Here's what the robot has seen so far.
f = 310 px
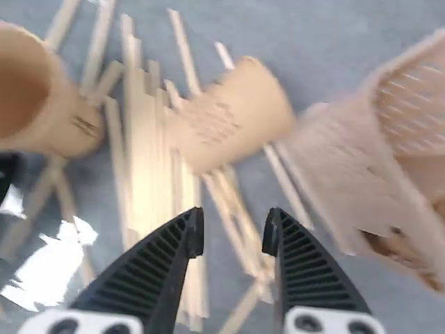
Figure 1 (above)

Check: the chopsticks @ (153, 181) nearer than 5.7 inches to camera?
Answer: No
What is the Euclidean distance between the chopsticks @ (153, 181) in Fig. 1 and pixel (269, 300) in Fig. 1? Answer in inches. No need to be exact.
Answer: 6
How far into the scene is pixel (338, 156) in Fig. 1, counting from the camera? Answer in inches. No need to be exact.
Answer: 9
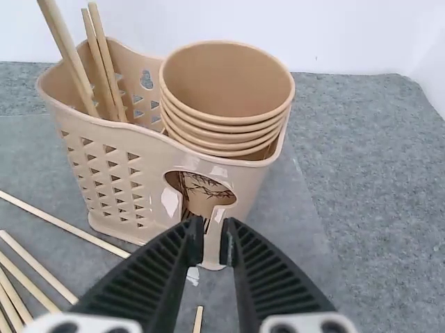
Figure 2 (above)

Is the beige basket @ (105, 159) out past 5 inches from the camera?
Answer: Yes
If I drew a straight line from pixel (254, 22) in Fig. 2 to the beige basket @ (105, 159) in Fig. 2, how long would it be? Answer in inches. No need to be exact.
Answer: 13
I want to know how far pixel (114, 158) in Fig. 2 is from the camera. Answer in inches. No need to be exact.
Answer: 8
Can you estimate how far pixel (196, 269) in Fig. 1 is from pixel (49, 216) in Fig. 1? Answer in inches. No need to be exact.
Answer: 6
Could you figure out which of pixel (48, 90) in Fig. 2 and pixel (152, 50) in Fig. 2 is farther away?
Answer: pixel (152, 50) in Fig. 2
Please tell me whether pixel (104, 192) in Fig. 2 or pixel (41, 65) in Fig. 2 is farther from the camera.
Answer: pixel (41, 65) in Fig. 2
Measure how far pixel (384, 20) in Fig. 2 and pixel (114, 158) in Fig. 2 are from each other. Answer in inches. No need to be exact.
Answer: 18
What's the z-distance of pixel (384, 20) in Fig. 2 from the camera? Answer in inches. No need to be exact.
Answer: 19
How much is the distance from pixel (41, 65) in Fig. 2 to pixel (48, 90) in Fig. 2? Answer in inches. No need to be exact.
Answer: 12
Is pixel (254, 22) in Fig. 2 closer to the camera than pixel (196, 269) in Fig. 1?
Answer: No
